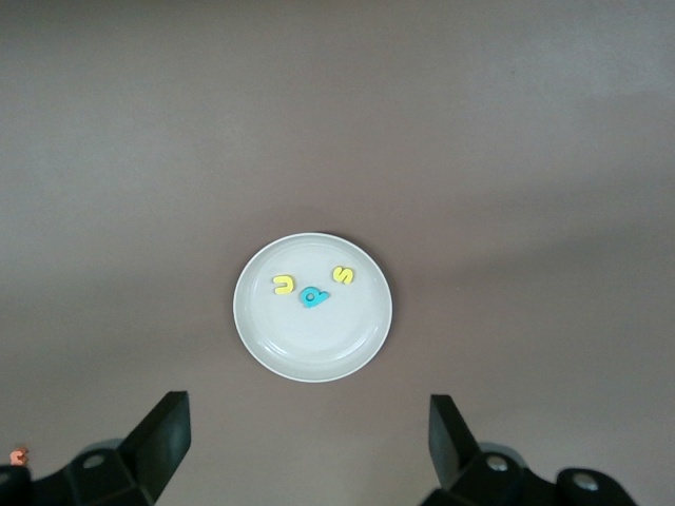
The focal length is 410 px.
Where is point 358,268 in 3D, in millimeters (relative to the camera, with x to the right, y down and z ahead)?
(22, 17, 512)

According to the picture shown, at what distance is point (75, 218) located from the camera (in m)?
0.51

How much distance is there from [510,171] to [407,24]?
20.7cm

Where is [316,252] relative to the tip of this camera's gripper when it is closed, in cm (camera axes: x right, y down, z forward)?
(-1.8, -6.3, 34.6)

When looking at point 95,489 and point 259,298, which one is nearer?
point 95,489

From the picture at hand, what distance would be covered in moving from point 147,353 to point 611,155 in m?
0.64

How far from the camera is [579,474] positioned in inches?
3.86

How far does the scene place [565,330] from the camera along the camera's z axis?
53.5cm

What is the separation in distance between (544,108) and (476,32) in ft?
0.39

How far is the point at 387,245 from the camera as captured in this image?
20.14 inches

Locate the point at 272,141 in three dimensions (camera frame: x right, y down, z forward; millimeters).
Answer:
(-80, -134, 484)

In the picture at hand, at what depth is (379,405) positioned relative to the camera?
564 millimetres

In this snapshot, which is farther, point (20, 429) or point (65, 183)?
point (20, 429)

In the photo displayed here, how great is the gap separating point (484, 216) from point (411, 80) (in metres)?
0.18

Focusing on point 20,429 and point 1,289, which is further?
point 20,429

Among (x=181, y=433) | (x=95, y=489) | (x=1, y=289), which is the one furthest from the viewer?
(x=1, y=289)

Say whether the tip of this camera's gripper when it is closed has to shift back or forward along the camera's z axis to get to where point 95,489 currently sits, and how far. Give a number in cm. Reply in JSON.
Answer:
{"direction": "back", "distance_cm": 6.8}

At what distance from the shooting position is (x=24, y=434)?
1.909 ft

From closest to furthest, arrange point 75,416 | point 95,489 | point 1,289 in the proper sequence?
point 95,489 < point 1,289 < point 75,416

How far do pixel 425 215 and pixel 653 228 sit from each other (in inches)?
11.23

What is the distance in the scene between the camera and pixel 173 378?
1.833 feet

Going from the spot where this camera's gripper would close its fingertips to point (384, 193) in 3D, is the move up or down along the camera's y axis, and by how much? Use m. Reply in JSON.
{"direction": "up", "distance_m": 0.134}

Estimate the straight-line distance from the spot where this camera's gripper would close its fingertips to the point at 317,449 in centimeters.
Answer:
47.3

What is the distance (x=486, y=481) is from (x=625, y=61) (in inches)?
21.21

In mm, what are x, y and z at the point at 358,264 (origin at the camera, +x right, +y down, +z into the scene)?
(22, 12, 509)

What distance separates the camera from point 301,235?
0.49 meters

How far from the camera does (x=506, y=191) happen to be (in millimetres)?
495
